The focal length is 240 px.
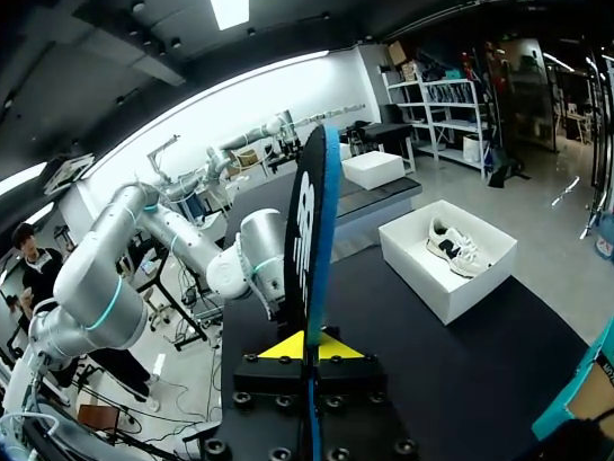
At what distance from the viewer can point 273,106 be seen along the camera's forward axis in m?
4.132

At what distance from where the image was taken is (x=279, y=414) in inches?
2.34

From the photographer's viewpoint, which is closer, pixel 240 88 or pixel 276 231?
pixel 276 231

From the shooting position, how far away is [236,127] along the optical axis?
414.3 cm

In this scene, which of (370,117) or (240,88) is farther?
(370,117)

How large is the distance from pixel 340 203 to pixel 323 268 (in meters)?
1.361

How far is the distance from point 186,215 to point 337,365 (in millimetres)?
2158

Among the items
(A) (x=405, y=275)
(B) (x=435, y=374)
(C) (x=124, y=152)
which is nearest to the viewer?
(B) (x=435, y=374)

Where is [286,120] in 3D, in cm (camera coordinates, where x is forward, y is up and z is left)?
(144.5, 73.3, 13.6)

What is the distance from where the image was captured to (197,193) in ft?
12.930

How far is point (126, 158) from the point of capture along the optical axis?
379.2 cm

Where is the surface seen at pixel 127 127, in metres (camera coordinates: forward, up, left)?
(3.480, 2.173, 3.663)

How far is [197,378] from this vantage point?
1482 mm

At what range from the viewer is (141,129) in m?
3.533

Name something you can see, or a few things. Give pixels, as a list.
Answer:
- insole (309, 228)

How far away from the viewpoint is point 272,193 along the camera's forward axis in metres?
2.090

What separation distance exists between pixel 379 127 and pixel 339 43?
2210mm

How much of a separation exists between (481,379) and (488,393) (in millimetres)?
45
